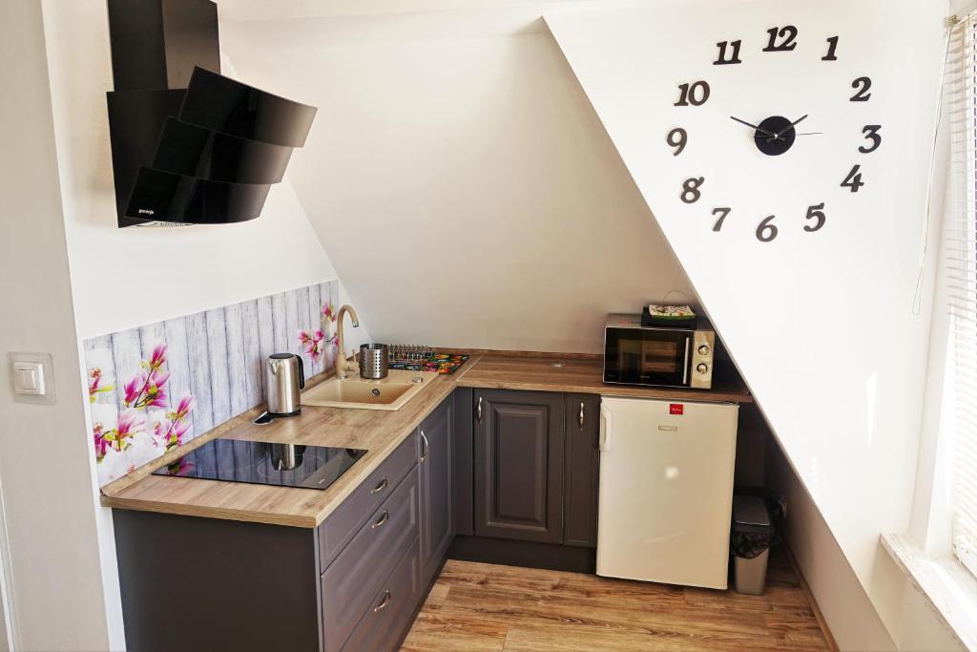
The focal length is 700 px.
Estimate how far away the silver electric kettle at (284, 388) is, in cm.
264.5
